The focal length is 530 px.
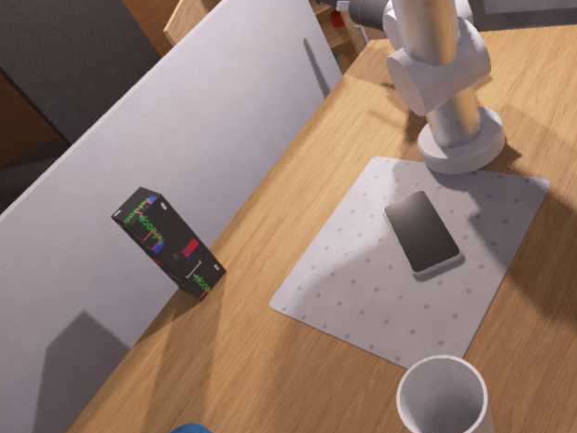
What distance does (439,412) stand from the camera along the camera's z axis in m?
0.58

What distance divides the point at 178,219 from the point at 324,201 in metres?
0.26

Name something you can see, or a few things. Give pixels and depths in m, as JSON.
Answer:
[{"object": "phone", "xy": [421, 233], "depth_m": 0.777}, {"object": "box", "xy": [170, 242], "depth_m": 0.831}, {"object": "cup", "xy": [448, 411], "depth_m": 0.583}]

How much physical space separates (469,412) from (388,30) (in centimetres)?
62.4

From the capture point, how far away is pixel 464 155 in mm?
806

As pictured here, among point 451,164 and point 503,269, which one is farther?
point 451,164

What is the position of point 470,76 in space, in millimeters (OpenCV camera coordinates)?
(254, -196, 738)

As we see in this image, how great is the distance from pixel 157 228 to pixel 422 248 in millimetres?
394

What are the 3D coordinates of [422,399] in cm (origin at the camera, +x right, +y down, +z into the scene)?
(13.8, 18.9, 55.6)

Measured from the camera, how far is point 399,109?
101.8cm

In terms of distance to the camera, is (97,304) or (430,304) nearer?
(430,304)

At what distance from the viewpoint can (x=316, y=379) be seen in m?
0.70

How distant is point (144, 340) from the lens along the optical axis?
90.1 cm

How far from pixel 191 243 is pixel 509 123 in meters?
0.55

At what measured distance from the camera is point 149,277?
107.5 centimetres

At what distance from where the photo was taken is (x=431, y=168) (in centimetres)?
85.9

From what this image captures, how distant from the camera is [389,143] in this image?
96.2 centimetres

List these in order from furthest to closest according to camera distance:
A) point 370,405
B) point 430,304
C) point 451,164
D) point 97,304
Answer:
point 97,304 → point 451,164 → point 430,304 → point 370,405
